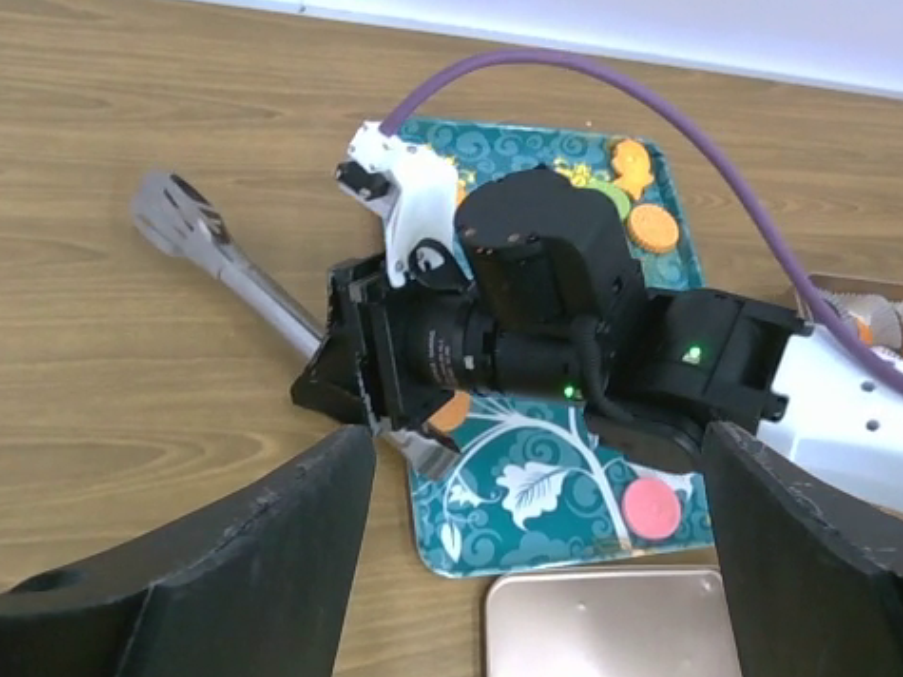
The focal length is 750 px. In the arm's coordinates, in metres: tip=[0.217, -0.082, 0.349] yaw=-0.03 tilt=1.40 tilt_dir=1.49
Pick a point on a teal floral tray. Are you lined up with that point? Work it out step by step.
Teal floral tray: at (531, 495)
Where the gripper would land if it went straight down: (375, 656)
Gap right in the image ≈ 0.093 m
Gap up in the image ≈ 0.105 m
Image right, in the arm's axes = (cos(yaw), sin(yaw)) = (cos(-0.03), sin(-0.03)) = (1.000, -0.030)
Image up, in the arm's axes = (-sin(yaw), cos(yaw)) = (0.030, 1.000)
Move = gap right × image right + gap up × image up = 0.093 × (1.000, -0.030) + 0.105 × (0.030, 1.000) = (0.096, 0.102) m
Target = tip + move = (0.217, -0.082) + (0.096, 0.102) = (0.313, 0.020) m
Distance to move = √(0.096² + 0.102²) = 0.140 m
Lined up (within 0.02 m)? 0.140 ≥ 0.02, so no
